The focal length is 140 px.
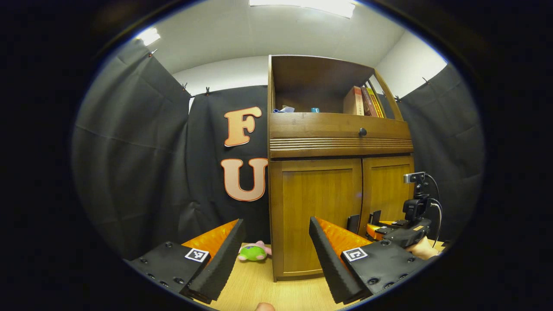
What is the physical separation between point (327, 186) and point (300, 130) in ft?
0.65

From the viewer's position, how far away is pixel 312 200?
0.36 meters

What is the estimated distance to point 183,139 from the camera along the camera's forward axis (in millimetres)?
830

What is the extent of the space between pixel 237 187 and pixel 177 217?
0.48m

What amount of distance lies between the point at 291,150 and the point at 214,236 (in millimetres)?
304

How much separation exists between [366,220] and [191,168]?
1022mm

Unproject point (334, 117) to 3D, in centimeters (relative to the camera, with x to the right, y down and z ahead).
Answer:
(18.0, -13.9, 38.6)

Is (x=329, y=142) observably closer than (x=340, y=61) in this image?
Yes

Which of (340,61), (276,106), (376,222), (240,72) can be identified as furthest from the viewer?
(240,72)

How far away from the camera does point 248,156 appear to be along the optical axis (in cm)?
90.5

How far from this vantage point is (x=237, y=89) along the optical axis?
3.541 ft

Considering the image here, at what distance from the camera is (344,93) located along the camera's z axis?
0.77 metres

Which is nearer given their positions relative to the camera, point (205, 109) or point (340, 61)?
point (340, 61)

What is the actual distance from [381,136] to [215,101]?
1198 mm

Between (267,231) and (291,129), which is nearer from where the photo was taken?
(291,129)

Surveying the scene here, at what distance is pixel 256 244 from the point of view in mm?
632

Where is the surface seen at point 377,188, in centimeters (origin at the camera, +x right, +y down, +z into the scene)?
(32.9, 11.4, 35.1)

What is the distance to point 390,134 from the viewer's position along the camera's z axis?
35.9 cm

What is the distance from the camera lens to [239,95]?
104.4 cm

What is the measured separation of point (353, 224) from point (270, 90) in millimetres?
588

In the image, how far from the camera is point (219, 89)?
115.2 centimetres

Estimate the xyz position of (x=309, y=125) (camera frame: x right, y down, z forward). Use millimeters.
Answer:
(97, -103, 382)

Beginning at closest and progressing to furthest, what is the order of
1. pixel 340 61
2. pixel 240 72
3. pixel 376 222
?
pixel 376 222
pixel 340 61
pixel 240 72
